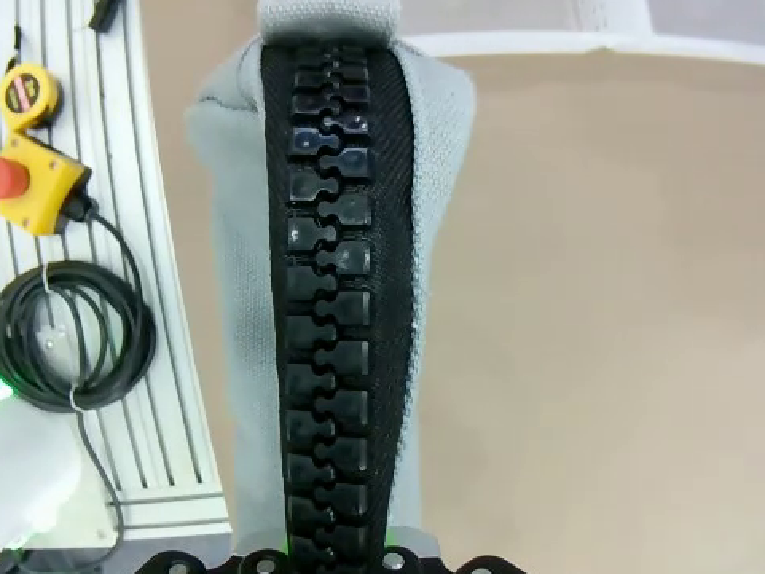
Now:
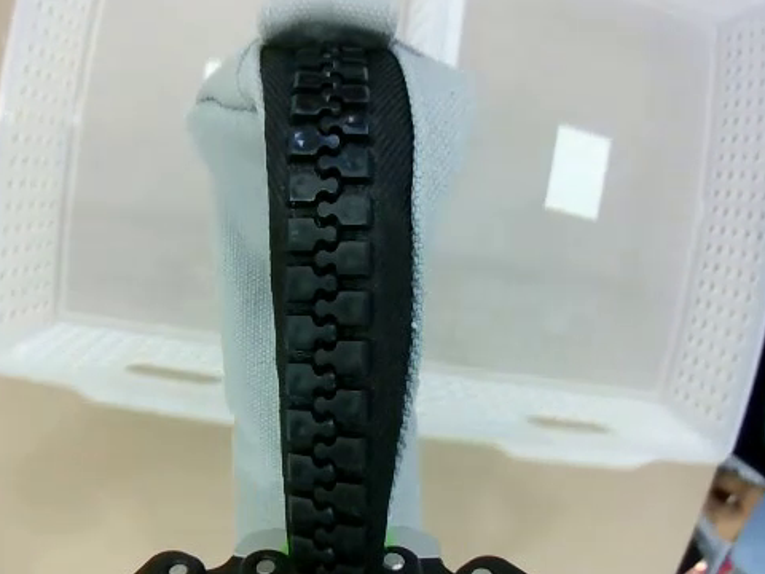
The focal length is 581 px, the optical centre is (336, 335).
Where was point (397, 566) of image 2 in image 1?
on the gripper
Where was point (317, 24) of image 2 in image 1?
moved
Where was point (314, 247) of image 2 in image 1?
moved
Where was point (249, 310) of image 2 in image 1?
moved
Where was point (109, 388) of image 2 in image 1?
[435, 42]
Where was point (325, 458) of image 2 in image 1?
on the gripper
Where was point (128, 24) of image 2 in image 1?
out of view
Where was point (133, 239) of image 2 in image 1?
out of view
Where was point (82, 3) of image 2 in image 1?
out of view
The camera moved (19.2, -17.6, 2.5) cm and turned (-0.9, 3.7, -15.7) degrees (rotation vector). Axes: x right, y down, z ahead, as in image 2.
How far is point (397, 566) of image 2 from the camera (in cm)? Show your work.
Match in image 1: it moves with the camera, so can't triangulate
Depth ≈ 10.3 cm
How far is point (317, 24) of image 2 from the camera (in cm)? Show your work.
Match in image 1: it moved, so can't triangulate
Depth ≈ 9.9 cm
